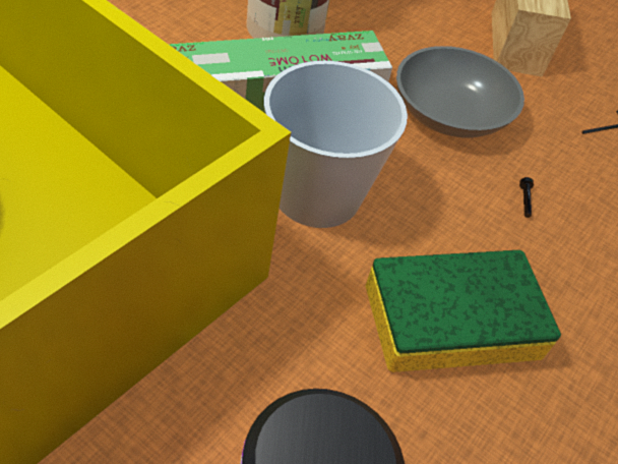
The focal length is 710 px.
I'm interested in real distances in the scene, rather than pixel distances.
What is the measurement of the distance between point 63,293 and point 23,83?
11.36 inches

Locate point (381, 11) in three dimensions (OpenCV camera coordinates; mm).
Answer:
(63, -193, 626)

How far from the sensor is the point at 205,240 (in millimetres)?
338

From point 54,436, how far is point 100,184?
0.577 feet

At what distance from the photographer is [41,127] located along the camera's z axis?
48.0 centimetres

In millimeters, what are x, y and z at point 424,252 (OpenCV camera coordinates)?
(74, 13, 460)

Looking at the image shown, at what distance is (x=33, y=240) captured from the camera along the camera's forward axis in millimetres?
420

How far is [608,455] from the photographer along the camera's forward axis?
38.9 centimetres

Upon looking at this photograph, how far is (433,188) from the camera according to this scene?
0.497 m

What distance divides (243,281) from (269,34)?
0.246 m

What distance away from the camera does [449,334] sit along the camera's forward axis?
15.35 inches

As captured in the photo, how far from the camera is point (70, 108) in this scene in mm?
470

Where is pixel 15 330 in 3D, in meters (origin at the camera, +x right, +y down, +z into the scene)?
(-0.110, 0.037, 0.261)

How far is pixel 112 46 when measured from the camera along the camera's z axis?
38.9 centimetres

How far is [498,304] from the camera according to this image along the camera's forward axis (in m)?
0.407
